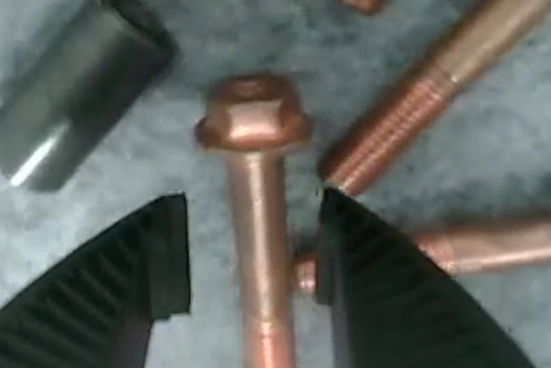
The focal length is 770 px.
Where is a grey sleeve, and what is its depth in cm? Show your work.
Pixel: (75, 87)
Edges: (2, 173), (149, 7)
Apparent size = sqrt((149 - 2)^2 + (173 - 7)^2) = 222 px
True size: about 3.8 cm
Depth = focal length * true size / apparent size = 770 * 3.8 / 222 = 13.2 cm
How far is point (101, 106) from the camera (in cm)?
12.8
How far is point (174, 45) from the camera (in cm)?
13.5
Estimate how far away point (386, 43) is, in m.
0.14
